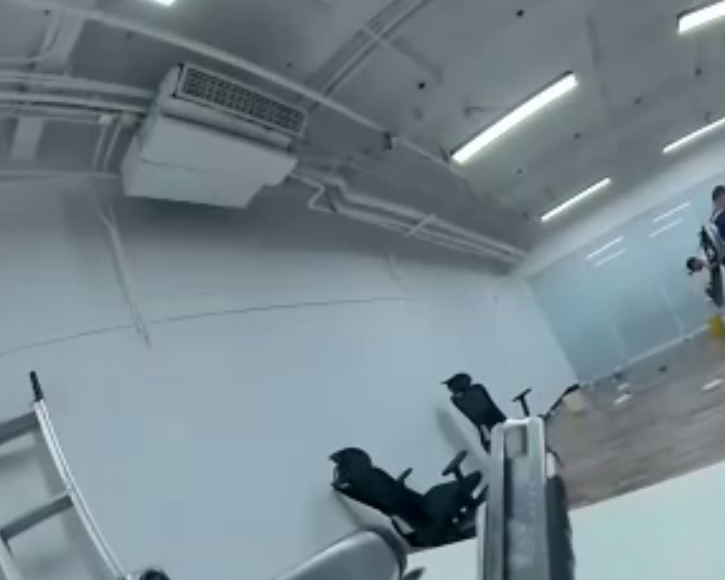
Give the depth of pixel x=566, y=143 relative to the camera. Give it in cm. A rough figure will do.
Depth: 548 cm.

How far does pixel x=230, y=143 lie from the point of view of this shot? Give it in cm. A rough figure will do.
247 cm or so.

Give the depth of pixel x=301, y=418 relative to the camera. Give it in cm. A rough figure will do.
Its depth is about 252 cm.

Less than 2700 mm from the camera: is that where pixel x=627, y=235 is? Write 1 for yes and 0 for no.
0

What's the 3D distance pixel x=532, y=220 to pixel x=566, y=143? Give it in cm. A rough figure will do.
It comes to 133 cm.

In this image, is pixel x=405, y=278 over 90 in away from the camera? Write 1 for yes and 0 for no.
1

